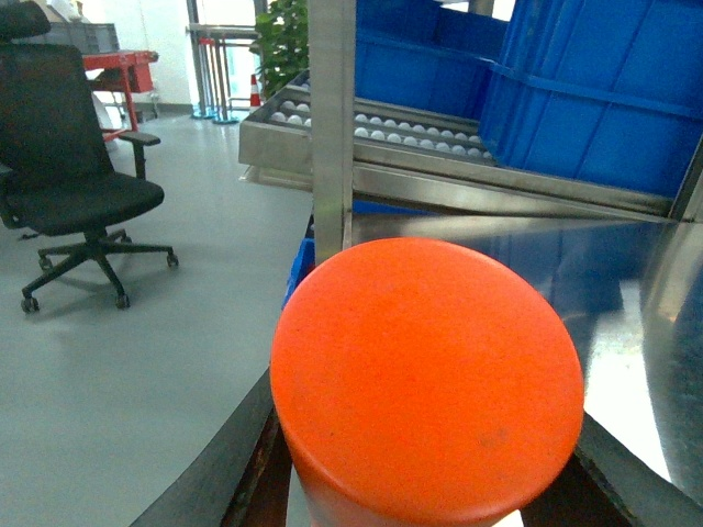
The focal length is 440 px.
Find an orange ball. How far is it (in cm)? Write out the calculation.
Location: (425, 363)
Endpoints: (271, 382), (582, 382)
Apparent span = 582 − 271 = 311 px
True span ≈ 4.6 cm
Depth = focal length × true span ÷ apparent span = 440 × 4.6 ÷ 311 = 6.5 cm
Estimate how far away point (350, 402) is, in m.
0.062
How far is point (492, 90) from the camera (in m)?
0.985
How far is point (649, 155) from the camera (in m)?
0.784
